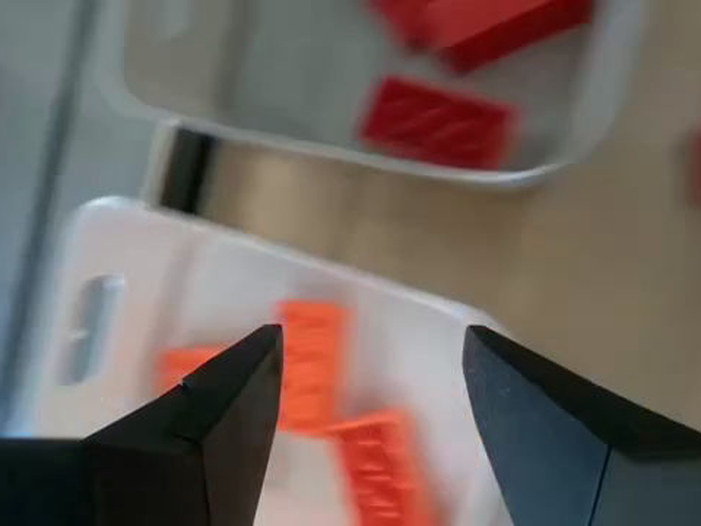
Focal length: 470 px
Compare point (18, 161) with point (73, 238): which one is closer to the camera?
A) point (73, 238)
B) point (18, 161)

A) point (73, 238)

the camera and point (690, 100) more than 8 centimeters apart?
A) No
B) Yes

B) Yes

Point (446, 425) — depth?
A) 40.5 centimeters
B) 21.9 centimeters
C) 75.1 centimeters
D) 11.8 centimeters

B) 21.9 centimeters

